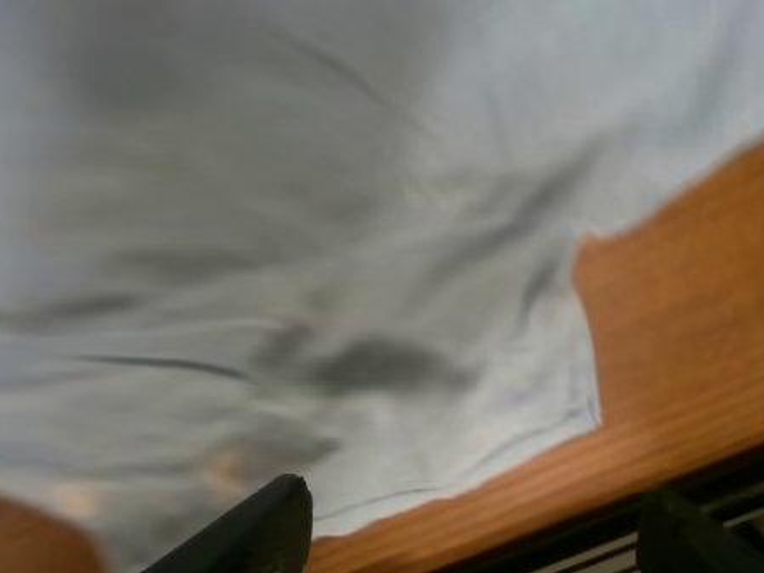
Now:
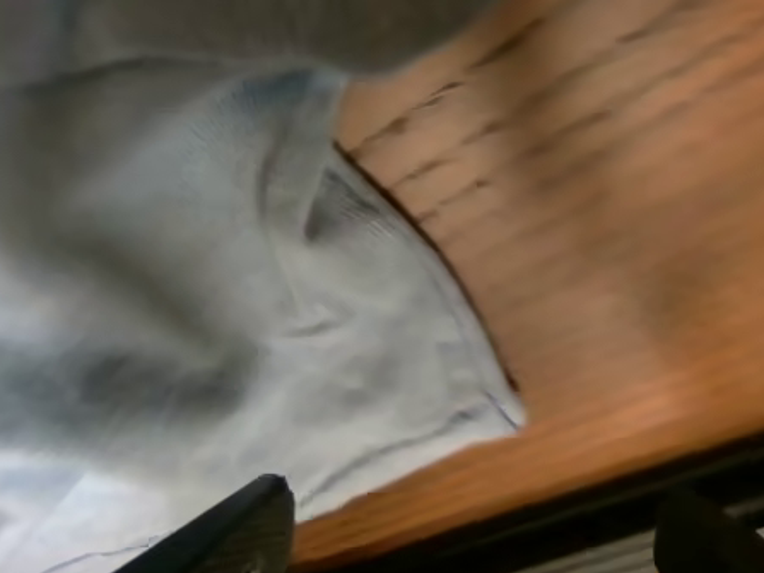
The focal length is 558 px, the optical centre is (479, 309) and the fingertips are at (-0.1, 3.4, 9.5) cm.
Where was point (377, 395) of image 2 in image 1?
[534, 395]
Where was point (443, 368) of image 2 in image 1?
[570, 381]
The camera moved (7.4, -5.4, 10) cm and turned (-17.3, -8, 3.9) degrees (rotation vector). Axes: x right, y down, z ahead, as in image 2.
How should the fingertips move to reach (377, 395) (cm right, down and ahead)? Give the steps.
Match in image 1: (534, 395)
Lens distortion: small
With the camera's turn undone = (534, 395) rotated by (17.3, 8, -3.9) degrees = (615, 218)
Parallax in x = 615 - 377 = 238 px
Pixels from centre = 615 - 479 = 136 px
Depth = (focal length * move right - pixels from centre * move ahead) / parallax = (558 * 7.4 - 136 * 10) / 238 = (4129.2 - 1360) / 238 = 2769.2 / 238 = 11.6 cm
Right of the camera = (x - centre x) * depth / focal length = (377 - 479) * 11.6 / 558 = -2.1 cm
Down from the camera = (y - centre y) * depth / focal length = (395 - 309) * 11.6 / 558 = 1.8 cm
Offset = (right, down, depth) - fingertips = (-2.1, 1.8, 11.6) - (-0.1, 3.4, 9.5) = (-2.0, -1.6, 2.1) cm
Would closing now pinch that exact spot? no
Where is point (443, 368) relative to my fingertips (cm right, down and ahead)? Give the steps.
Match in image 1: (570, 381)
Lens distortion: small
With the camera's turn undone = (570, 381) rotated by (17.3, 8, -3.9) degrees = (653, 201)
Parallax in x = 653 - 443 = 210 px
Pixels from centre = 653 - 479 = 174 px
Depth = (focal length * move right - pixels from centre * move ahead) / parallax = (558 * 7.4 - 174 * 10) / 210 = (4129.2 - 1740) / 210 = 2389.2 / 210 = 11.4 cm
Right of the camera = (x - centre x) * depth / focal length = (443 - 479) * 11.4 / 558 = -0.7 cm
Down from the camera = (y - centre y) * depth / focal length = (368 - 309) * 11.4 / 558 = 1.2 cm
Offset = (right, down, depth) - fingertips = (-0.7, 1.2, 11.4) - (-0.1, 3.4, 9.5) = (-0.6, -2.2, 1.9) cm
Would closing now pinch that exact spot? no
